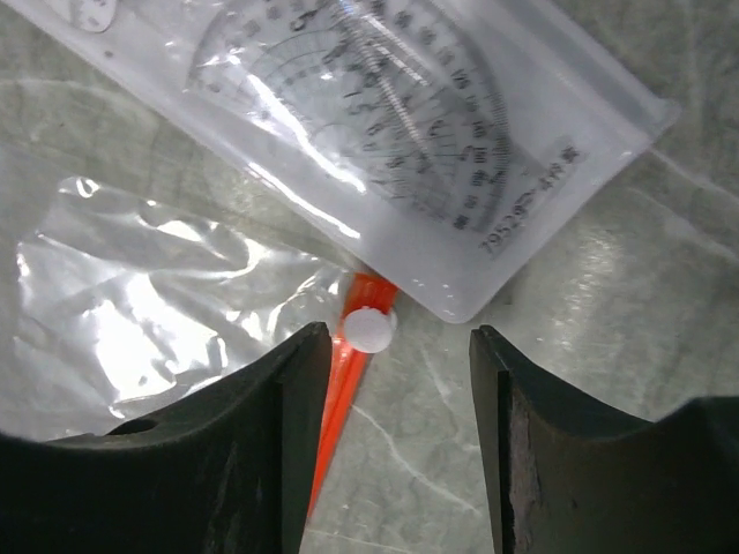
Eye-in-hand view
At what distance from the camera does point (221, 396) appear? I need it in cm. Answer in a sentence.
Relative to the camera, point (221, 396) sits at a depth of 9.8 cm.
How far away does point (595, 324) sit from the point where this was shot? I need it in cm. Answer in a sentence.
The camera is separated from point (595, 324) by 14.8 cm.
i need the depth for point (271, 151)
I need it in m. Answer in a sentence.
In this image, the depth of point (271, 151) is roughly 0.141 m.
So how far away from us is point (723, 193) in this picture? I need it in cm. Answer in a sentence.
Along the camera's viewing axis, point (723, 193) is 12.4 cm out.
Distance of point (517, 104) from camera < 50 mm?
nope
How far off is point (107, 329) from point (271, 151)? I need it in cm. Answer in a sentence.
Measured point to point, point (271, 151) and point (107, 329) are 9.5 cm apart.
